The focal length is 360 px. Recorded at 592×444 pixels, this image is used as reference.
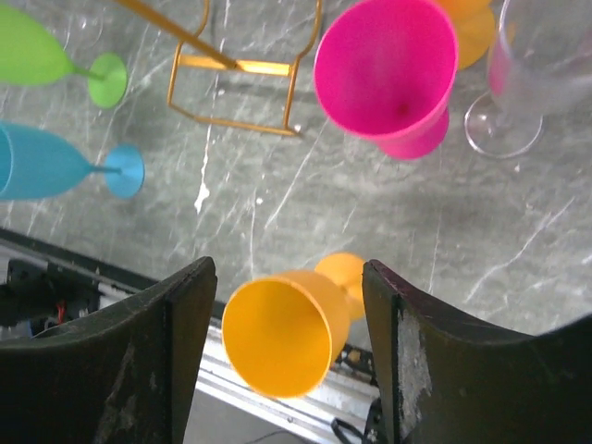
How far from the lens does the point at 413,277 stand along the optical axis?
0.369m

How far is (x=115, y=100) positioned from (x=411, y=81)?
16.29 inches

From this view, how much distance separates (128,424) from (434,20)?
0.232 m

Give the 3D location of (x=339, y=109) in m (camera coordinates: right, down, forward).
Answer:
(0.024, -0.074, 0.243)

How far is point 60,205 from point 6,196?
0.224 m

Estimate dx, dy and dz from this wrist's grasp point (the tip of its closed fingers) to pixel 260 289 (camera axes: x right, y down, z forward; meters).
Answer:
(-0.029, 0.036, 0.126)

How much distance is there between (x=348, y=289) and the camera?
1.281 feet

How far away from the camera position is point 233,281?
0.447 m

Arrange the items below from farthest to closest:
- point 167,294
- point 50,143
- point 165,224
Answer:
point 165,224, point 50,143, point 167,294

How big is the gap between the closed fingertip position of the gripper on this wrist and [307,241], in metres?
0.259

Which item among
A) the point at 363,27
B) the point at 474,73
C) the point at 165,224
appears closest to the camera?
the point at 363,27

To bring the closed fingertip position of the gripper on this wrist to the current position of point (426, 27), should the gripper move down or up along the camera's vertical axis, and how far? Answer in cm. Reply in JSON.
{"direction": "up", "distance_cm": 13.2}

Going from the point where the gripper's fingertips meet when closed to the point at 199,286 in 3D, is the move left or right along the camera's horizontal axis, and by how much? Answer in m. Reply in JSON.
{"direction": "left", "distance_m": 0.032}

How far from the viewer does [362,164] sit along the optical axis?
382 millimetres

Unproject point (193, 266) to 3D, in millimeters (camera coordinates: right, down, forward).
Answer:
(-38, 16, 125)

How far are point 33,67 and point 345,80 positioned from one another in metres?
0.359

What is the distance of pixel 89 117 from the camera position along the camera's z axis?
0.525 metres

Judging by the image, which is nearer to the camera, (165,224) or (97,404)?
(97,404)

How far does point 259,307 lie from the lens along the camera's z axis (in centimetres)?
29.1

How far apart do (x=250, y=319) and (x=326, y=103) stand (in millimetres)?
170

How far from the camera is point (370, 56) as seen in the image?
255 millimetres

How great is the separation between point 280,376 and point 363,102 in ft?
0.705

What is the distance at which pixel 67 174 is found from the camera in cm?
39.6

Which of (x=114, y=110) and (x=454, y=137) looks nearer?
(x=454, y=137)

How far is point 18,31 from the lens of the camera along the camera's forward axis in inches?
14.45

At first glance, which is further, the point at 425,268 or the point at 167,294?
the point at 425,268

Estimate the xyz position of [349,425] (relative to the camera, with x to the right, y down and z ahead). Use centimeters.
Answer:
(5.0, 22.3, 39.2)
